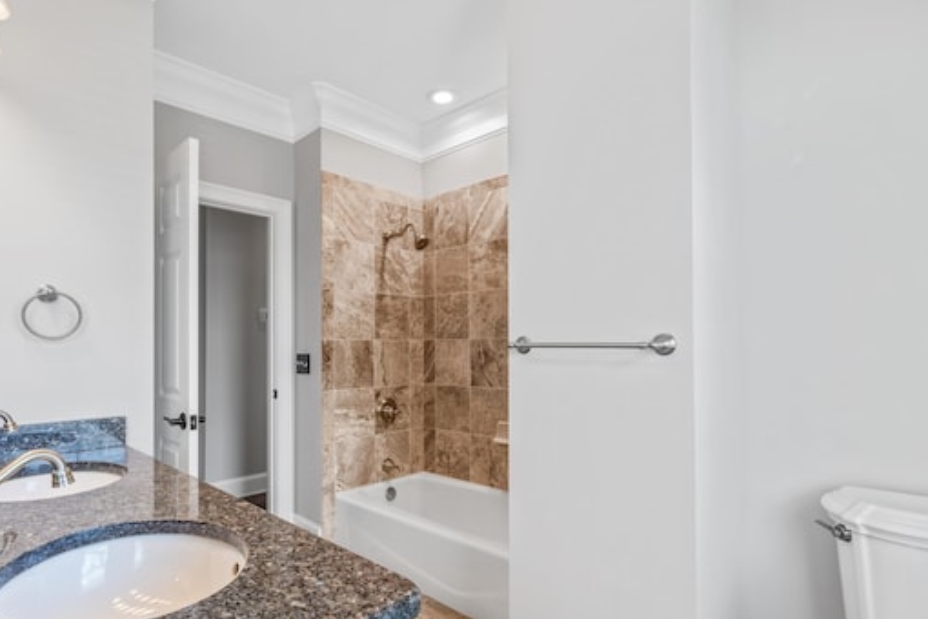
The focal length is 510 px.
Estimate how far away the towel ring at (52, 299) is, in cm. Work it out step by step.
Endpoints: (18, 313), (84, 313)
True size: about 21.6 cm
Apparent size = 84 - 18 = 66 px
Depth = focal length * true size / apparent size = 510 * 21.6 / 66 = 166.9 cm
